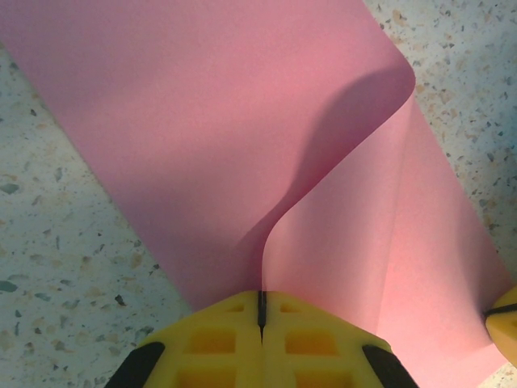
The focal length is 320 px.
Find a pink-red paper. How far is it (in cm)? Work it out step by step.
Position in the image: (250, 131)
Edge pixels: (152, 253), (410, 69)
Span in pixels = sqrt((410 - 152)^2 + (253 - 69)^2) = 317 px
Actual span ≈ 9.9 cm
Depth = focal length * actual span / span in pixels = 320 * 9.9 / 317 = 10.0 cm
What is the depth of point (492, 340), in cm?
11.1
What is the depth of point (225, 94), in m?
0.09
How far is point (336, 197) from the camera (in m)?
0.09
